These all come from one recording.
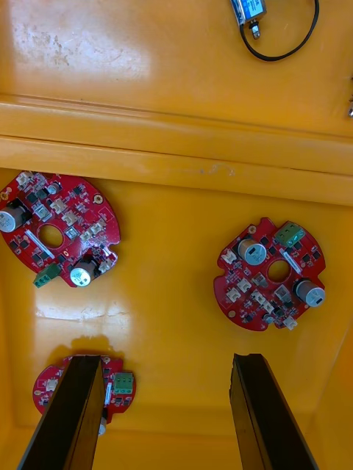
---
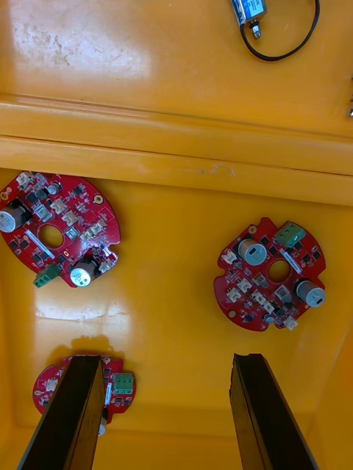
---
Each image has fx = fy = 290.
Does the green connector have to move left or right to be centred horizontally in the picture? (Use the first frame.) right
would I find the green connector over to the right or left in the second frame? left
